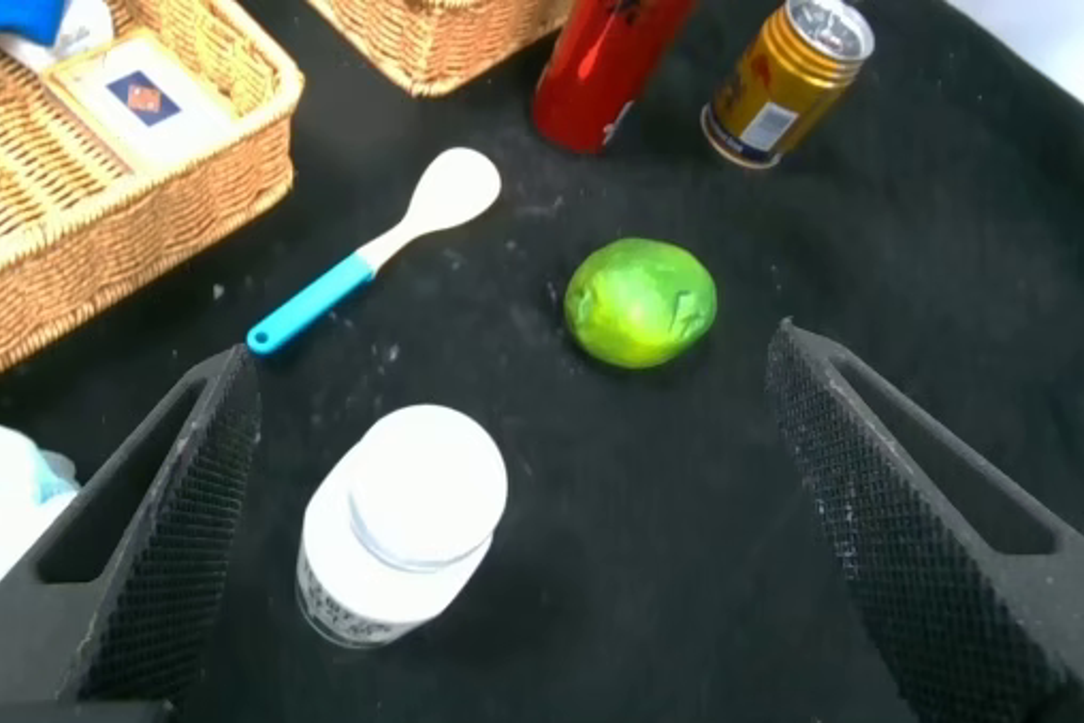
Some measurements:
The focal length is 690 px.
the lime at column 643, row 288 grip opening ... 7 cm.
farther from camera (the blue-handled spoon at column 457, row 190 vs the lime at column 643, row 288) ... The blue-handled spoon.
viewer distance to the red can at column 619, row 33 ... 37 cm.
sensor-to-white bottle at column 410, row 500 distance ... 17 cm.
